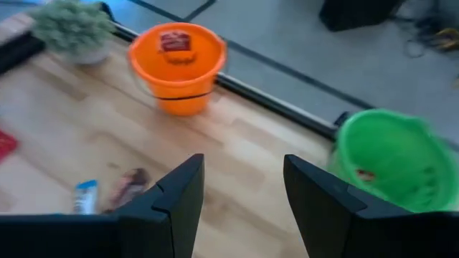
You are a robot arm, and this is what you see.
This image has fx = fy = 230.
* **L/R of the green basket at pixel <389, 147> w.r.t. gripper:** right
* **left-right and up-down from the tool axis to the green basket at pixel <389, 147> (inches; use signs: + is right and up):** [10.7, -4.7]
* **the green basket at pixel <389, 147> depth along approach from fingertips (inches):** 10.6
